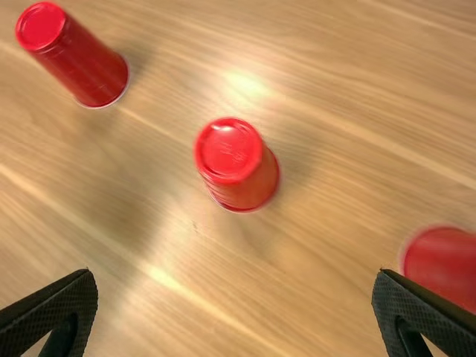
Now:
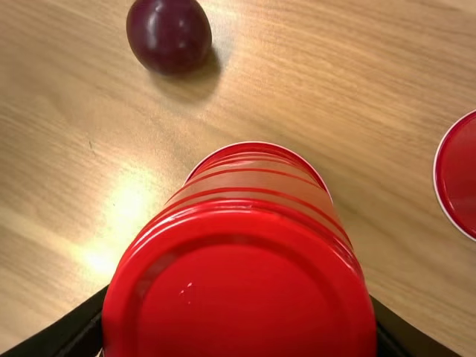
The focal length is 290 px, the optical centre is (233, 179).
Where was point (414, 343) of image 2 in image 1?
on the gripper
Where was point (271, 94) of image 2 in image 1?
[303, 206]
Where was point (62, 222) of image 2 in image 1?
[174, 271]
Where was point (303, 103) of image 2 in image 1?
[321, 213]
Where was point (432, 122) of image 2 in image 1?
[399, 231]
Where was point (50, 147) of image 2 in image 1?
[170, 225]
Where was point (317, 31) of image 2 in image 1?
[332, 170]
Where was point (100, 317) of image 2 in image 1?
on the gripper
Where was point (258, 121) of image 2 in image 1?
[294, 221]
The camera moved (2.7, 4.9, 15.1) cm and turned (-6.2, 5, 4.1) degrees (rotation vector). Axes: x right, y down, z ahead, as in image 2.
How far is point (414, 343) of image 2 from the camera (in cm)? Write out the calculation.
Same point in image 1: it moves with the camera, so can't triangulate
Estimated depth: about 5.9 cm
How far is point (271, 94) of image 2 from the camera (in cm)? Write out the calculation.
Same point in image 1: (303, 206)
Lens distortion: small
Corrected for the turn = (303, 206) rotated by (6.2, -5, -4.1) degrees = (277, 170)
Disparity in y = 170 - 94 = 76 px
Pixels from centre = 170 - 179 = -9 px
Depth = (focal length * move down - pixels from centre * move ahead) / disparity = (290 * 4.9 - (-9) * 15.1) / 76 = (1421 - (-135.9)) / 76 = 1556.9 / 76 = 20.5 cm
